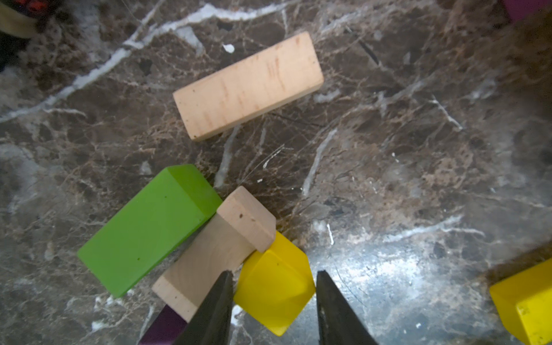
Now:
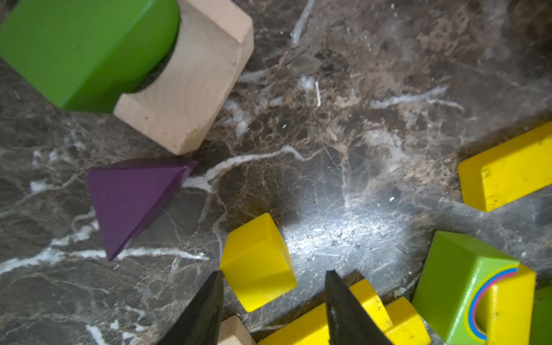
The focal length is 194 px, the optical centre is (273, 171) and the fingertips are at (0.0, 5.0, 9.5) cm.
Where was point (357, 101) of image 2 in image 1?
[369, 237]
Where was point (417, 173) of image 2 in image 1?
[443, 298]
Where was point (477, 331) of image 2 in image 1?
out of view
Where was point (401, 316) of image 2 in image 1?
out of view
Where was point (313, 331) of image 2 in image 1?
out of view
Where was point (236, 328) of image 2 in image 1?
out of view
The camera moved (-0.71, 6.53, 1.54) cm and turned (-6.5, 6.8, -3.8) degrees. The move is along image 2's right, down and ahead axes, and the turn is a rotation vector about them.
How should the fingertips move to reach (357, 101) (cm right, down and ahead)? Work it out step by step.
Same point in image 1: (369, 237)
Lens distortion: small
With the camera's turn undone = (369, 237) rotated by (6.5, -6.8, 3.8) degrees = (336, 216)
Disparity in y = 216 - 101 = 115 px
Pixels from centre = 216 - 171 = 45 px
Depth = (focal length · move down - pixels from centre · move ahead) / disparity = (194 · 6.53 - 45 · 1.54) / 115 = (1266.82 - 69.3) / 115 = 1197.52 / 115 = 10.4 cm
Right of the camera ≈ 4.5 cm
Down from the camera ≈ -3.5 cm
Offset = (right, down, depth) - fingertips = (4.5, -3.5, 10.4) - (0.0, 5.0, 9.5) = (4.5, -8.5, 0.9) cm
Is that point where the fingertips would close? no
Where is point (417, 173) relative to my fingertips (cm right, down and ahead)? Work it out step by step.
Same point in image 1: (443, 298)
Lens distortion: small
With the camera's turn undone = (443, 298) rotated by (6.5, -6.8, 3.8) degrees = (391, 268)
Disparity in y = 268 - 173 = 95 px
Pixels from centre = 268 - 171 = 97 px
Depth = (focal length · move down - pixels from centre · move ahead) / disparity = (194 · 6.53 - 97 · 1.54) / 95 = (1266.82 - 149.38) / 95 = 1117.44 / 95 = 11.8 cm
Right of the camera = (x - centre x) · depth / focal length = (417 - 273) · 11.8 / 194 = 8.8 cm
Down from the camera = (y - centre y) · depth / focal length = (173 - 171) · 11.8 / 194 = 0.1 cm
Offset = (right, down, depth) - fingertips = (8.8, 0.1, 11.8) - (0.0, 5.0, 9.5) = (8.8, -4.9, 2.3) cm
Is that point where the fingertips would close? no
